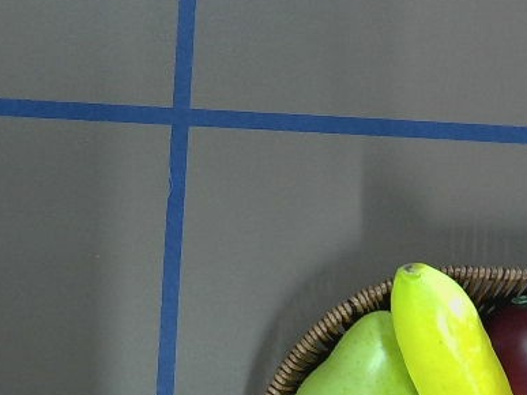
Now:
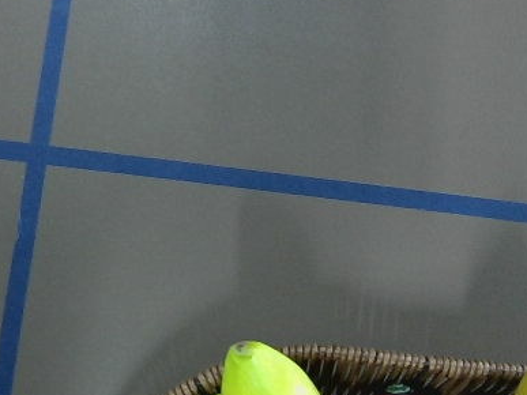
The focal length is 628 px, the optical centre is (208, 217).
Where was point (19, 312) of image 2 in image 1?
[176, 258]
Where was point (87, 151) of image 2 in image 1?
[225, 111]
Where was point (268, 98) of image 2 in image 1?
[383, 52]
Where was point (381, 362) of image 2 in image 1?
[508, 278]
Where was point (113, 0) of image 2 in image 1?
out of view
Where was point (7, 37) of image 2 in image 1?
[144, 12]
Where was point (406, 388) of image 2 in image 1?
out of view
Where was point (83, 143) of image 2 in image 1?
[220, 104]
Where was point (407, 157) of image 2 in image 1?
[510, 97]
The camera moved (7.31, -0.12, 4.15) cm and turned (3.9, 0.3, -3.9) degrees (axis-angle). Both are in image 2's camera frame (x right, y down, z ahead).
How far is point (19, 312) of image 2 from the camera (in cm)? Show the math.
In image 1: (176, 258)
Lens distortion: small
With the camera's turn undone = (176, 258) rotated by (-3.9, -0.3, 3.9) degrees = (168, 299)
Disparity in x = 168 - 19 = 149 px
Pixels from centre = 168 - 208 = -40 px
Depth = (focal length * move right - pixels from centre * move ahead) / disparity = (628 * 7.31 - (-40) * 4.15) / 149 = (4590.68 - (-166)) / 149 = 4756.68 / 149 = 31.9 cm
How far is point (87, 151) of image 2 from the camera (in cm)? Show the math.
In image 1: (225, 111)
Lens distortion: small
With the camera's turn undone = (225, 111) rotated by (-3.9, -0.3, 3.9) degrees = (227, 156)
Disparity in x = 227 - 87 = 140 px
Pixels from centre = 227 - 208 = 19 px
Depth = (focal length * move right - pixels from centre * move ahead) / disparity = (628 * 7.31 - 19 * 4.15) / 140 = (4590.68 - 78.85) / 140 = 4511.83 / 140 = 32.2 cm
